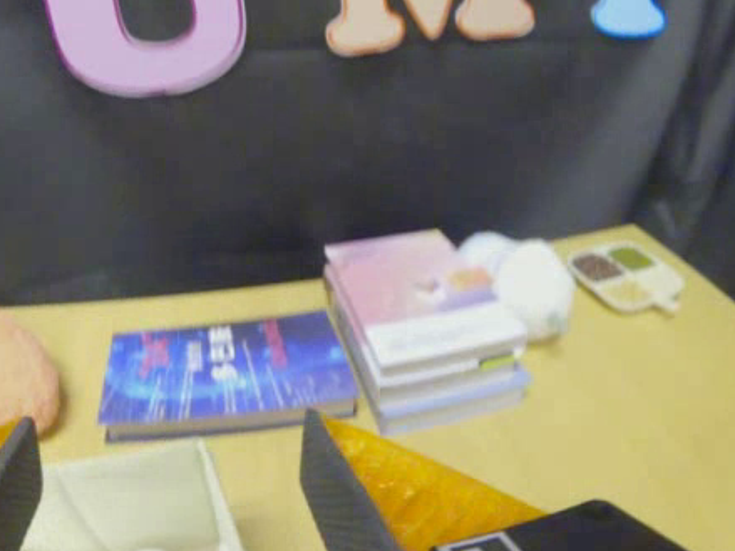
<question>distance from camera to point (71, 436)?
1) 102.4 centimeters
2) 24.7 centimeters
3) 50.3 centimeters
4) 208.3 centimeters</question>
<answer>3) 50.3 centimeters</answer>
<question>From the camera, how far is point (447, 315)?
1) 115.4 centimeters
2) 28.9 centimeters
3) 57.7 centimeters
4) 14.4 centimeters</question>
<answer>3) 57.7 centimeters</answer>
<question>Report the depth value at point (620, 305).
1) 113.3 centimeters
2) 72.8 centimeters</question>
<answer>2) 72.8 centimeters</answer>
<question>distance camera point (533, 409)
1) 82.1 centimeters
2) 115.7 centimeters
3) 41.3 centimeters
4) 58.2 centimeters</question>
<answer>4) 58.2 centimeters</answer>
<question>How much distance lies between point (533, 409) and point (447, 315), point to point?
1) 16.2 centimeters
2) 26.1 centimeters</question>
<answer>1) 16.2 centimeters</answer>
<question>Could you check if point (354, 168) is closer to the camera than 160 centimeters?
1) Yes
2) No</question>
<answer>1) Yes</answer>
